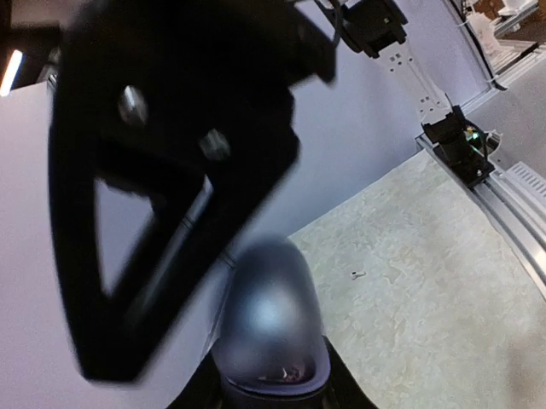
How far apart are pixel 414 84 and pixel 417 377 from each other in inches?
16.94

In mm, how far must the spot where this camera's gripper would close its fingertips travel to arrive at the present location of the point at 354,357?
379

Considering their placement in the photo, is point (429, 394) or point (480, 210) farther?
point (480, 210)

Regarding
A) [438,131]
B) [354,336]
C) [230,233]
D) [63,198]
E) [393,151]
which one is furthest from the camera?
[393,151]

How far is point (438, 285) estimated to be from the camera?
379 mm

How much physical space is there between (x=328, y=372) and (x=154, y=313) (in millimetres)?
46

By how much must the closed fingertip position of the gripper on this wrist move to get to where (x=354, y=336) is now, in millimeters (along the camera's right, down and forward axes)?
(137, 170, 333)

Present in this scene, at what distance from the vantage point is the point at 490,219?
1.253 ft

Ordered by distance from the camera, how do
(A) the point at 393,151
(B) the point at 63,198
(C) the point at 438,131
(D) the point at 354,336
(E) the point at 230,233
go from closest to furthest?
(B) the point at 63,198 < (E) the point at 230,233 < (D) the point at 354,336 < (C) the point at 438,131 < (A) the point at 393,151

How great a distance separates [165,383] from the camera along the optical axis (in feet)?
1.879

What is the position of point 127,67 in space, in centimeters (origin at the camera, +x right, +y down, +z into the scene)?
(-3.2, -3.0, 5.5)

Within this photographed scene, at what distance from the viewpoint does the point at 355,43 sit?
13.93 inches

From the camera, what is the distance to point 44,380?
1.197ft

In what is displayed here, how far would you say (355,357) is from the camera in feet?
1.286

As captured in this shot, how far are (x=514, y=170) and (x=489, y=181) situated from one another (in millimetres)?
54

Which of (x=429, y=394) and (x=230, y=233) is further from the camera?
(x=429, y=394)

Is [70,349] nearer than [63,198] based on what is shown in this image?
No

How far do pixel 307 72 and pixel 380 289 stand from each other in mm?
466

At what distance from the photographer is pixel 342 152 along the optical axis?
2.587 ft

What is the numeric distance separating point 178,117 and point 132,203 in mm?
864

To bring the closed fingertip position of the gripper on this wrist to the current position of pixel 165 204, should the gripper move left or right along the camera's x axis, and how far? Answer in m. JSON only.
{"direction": "left", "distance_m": 0.040}

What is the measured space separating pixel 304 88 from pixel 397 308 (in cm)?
56.5

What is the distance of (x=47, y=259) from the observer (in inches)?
20.11

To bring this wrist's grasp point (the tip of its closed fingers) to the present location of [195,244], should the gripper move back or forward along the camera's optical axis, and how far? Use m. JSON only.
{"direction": "back", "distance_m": 0.021}

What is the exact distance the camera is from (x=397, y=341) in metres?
0.362

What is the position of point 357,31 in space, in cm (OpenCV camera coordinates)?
(11.9, -23.2, 33.9)

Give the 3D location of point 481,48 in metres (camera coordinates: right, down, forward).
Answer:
(0.560, -0.403, 0.557)
